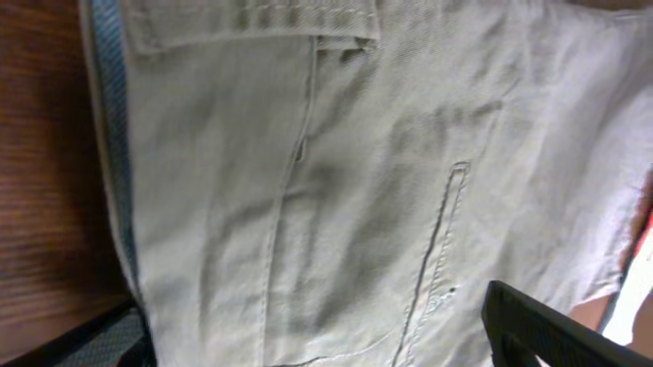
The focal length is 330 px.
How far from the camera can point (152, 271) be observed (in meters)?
0.08

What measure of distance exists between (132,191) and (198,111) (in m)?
0.03

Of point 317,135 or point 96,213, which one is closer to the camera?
point 96,213

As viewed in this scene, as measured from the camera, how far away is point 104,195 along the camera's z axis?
8.0 centimetres

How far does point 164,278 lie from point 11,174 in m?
0.04

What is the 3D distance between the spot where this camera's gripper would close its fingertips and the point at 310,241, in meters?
0.03

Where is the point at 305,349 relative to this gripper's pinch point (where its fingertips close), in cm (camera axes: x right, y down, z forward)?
(-0.8, 3.0, 3.2)

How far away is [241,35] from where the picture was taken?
85 mm

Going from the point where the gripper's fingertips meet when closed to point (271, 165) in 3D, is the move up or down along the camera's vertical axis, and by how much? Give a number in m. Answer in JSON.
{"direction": "up", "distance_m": 0.039}

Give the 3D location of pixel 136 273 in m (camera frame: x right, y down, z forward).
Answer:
(-0.048, 0.022, 0.082)

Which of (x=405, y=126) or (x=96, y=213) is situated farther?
(x=405, y=126)

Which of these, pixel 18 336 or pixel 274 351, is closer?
pixel 18 336

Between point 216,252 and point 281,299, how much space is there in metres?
0.03

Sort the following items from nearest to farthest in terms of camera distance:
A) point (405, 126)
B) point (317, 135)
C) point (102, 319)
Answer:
1. point (102, 319)
2. point (317, 135)
3. point (405, 126)

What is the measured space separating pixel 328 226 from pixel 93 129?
74 millimetres

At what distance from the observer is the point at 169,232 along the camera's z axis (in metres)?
0.09

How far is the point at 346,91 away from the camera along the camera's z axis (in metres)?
0.11

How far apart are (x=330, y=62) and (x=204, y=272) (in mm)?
72

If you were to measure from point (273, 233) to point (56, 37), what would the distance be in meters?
0.07

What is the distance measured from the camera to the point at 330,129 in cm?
10.8

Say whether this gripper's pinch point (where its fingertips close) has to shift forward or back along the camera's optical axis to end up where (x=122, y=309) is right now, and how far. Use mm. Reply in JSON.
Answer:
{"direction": "back", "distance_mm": 19}

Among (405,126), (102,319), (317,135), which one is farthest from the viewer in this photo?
(405,126)

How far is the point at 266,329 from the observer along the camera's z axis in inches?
4.48

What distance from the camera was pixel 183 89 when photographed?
0.08 m

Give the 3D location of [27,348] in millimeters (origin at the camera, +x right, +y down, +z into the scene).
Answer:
(-73, 40, 79)

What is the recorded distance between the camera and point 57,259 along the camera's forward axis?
0.257 ft

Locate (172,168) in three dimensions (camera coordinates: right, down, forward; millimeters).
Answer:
(-39, -4, 82)
